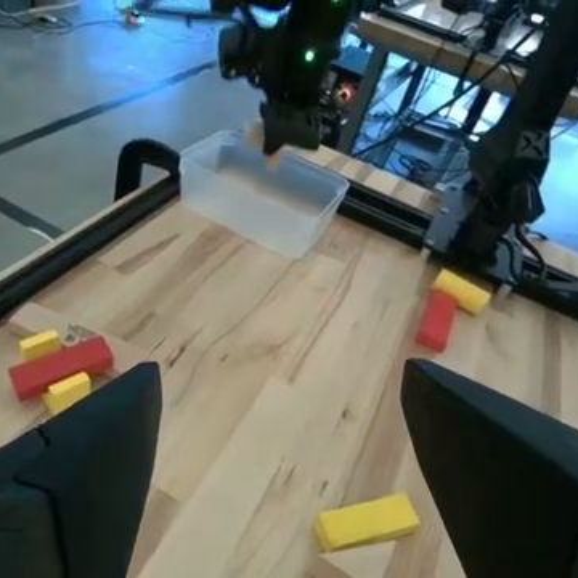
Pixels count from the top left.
Q: I'm trying to aim at the yellow block at (368, 522) — tell me the sideways and up/down shift. I need it in meters.
A: Shift it 0.086 m right and 0.224 m down.
Q: How far forward is the yellow block at (368, 522), measured from the fingertips along where the gripper points? I need it in meters.
A: Estimated 0.196 m.
Q: Which way should the end effector shift to line up with the wood block at (73, 384), left or right?
A: From what I can see, left.
